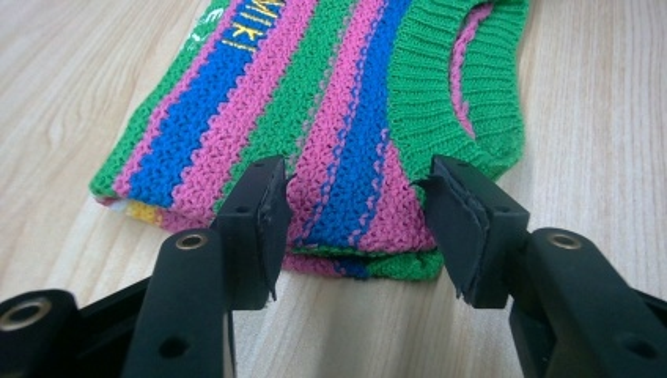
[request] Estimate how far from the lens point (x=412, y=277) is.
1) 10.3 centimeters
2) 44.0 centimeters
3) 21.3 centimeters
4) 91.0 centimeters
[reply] 1
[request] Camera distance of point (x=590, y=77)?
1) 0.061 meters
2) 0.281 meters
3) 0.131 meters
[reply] 3
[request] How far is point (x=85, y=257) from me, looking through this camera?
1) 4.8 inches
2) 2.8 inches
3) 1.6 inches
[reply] 1
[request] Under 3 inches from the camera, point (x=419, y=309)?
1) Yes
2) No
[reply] 2
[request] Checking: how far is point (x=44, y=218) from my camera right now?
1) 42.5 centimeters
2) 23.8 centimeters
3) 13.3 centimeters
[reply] 3
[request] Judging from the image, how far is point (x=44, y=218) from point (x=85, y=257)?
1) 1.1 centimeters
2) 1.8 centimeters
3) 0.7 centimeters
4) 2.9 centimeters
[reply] 4
